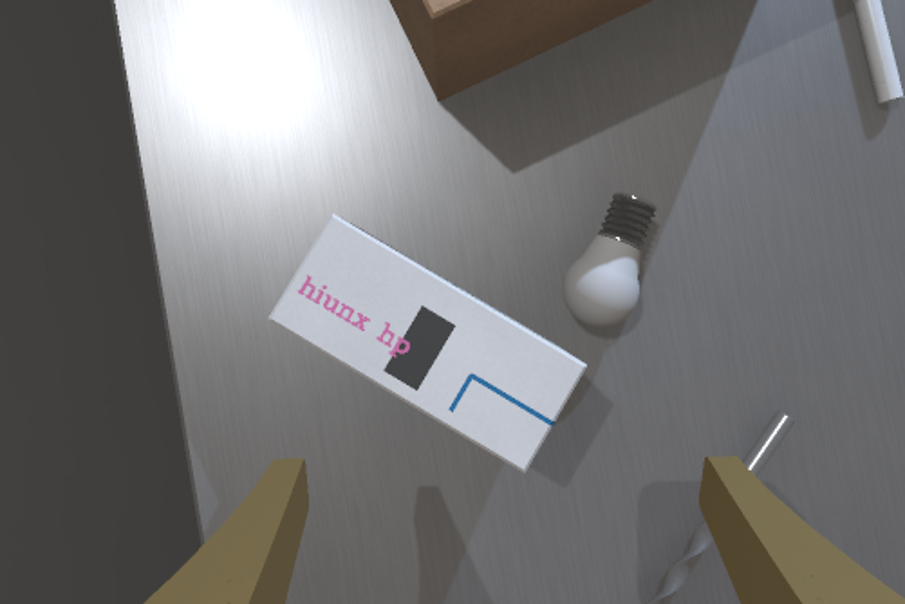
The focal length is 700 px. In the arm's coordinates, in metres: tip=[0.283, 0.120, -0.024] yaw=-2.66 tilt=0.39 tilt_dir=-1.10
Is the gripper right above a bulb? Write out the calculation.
Bulb: at (609, 264)
Where the gripper would land: (498, 454)
Gap right in the picture ≈ 0.035 m
Gap up in the picture ≈ 0.045 m
Picture right, in the arm's axes = (cos(yaw), sin(yaw)) = (cos(-2.66), sin(-2.66)) = (-0.886, -0.463)
Picture up, in the arm's axes = (-sin(yaw), cos(yaw)) = (0.463, -0.886)
Move = gap right × picture right + gap up × picture up = 0.035 × (-0.886, -0.463) + 0.045 × (0.463, -0.886) = (-0.010, -0.056) m
Target = tip + move = (0.283, 0.120) + (-0.010, -0.056) = (0.273, 0.064) m
Distance to move = √((-0.010)² + (-0.056)²) = 0.057 m
Lined up (within 0.02 m)? 0.057 ≥ 0.02, so no
